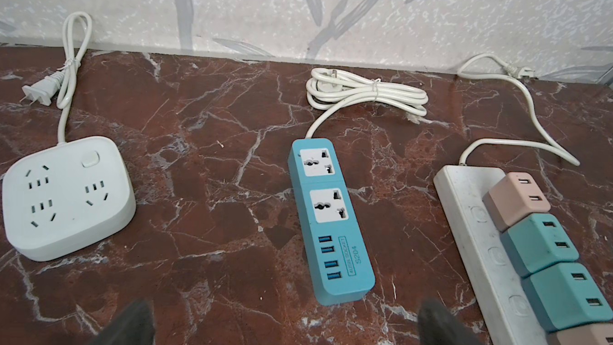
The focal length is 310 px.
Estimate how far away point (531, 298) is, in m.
0.277
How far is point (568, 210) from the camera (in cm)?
38.9
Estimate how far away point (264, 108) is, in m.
0.421
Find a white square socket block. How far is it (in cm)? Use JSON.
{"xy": [66, 197], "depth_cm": 27.8}
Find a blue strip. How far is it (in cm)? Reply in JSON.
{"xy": [330, 230], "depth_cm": 29.6}
